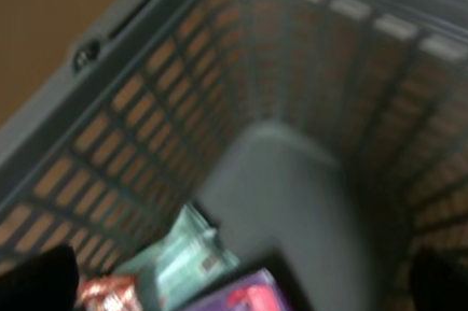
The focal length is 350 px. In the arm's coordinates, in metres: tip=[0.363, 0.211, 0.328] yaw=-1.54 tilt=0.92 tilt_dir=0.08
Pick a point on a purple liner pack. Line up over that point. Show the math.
Purple liner pack: at (246, 308)
Where the gripper would land: (255, 299)
Error right in the picture ≈ -0.008 m
Error up in the picture ≈ -0.008 m
Picture right, in the arm's axes = (cos(yaw), sin(yaw)) = (cos(-1.54), sin(-1.54)) = (0.031, -1.000)
Picture up, in the arm's axes = (-sin(yaw), cos(yaw)) = (1.000, 0.031)
Move = error right × picture right + error up × picture up = -0.008 × (0.031, -1.000) + (-0.008) × (1.000, 0.031) = (-0.008, 0.008) m
New position = tip + move = (0.363, 0.211) + (-0.008, 0.008) = (0.355, 0.219) m
Distance to move = √((-0.008)² + 0.008²) = 0.011 m
Lined up already (within 0.02 m)? 0.011 < 0.02, so yes
